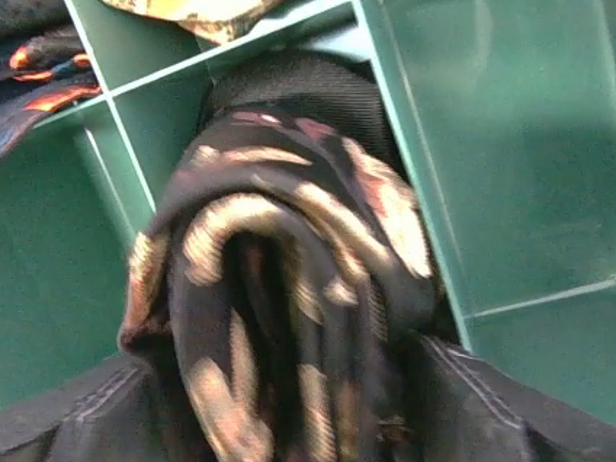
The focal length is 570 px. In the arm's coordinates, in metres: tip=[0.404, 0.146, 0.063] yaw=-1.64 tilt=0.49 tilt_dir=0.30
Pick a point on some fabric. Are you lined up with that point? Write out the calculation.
Fabric: pixel (282, 269)
Spot straight below the gripper: (286, 309)
Gap right in the picture ≈ 0.005 m
Gap up in the picture ≈ 0.027 m
Picture right, in the arm's axes = (cos(yaw), sin(yaw)) = (cos(-1.64), sin(-1.64)) = (-0.069, -0.998)
Picture up, in the arm's axes = (-sin(yaw), cos(yaw)) = (0.998, -0.069)
Move = gap right × picture right + gap up × picture up = 0.005 × (-0.069, -0.998) + 0.027 × (0.998, -0.069) = (0.027, -0.007) m
New position = tip + move = (0.404, 0.146) + (0.027, -0.007) = (0.431, 0.139) m
Length of the move = √(0.027² + (-0.007)²) = 0.028 m
Lined up (within 0.02 m)? 0.028 ≥ 0.02, so no
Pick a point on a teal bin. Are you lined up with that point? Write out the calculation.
Teal bin: pixel (570, 66)
Spot straight below the gripper: (286, 309)
Gap right in the picture ≈ 0.073 m
Gap up in the picture ≈ 0.056 m
Picture right, in the arm's axes = (cos(yaw), sin(yaw)) = (cos(-1.64), sin(-1.64)) = (-0.069, -0.998)
Picture up, in the arm's axes = (-sin(yaw), cos(yaw)) = (0.998, -0.069)
Move = gap right × picture right + gap up × picture up = 0.073 × (-0.069, -0.998) + 0.056 × (0.998, -0.069) = (0.051, -0.077) m
New position = tip + move = (0.404, 0.146) + (0.051, -0.077) = (0.455, 0.069) m
Length of the move = √(0.051² + (-0.077)²) = 0.092 m
Lined up (within 0.02 m)? 0.092 ≥ 0.02, so no
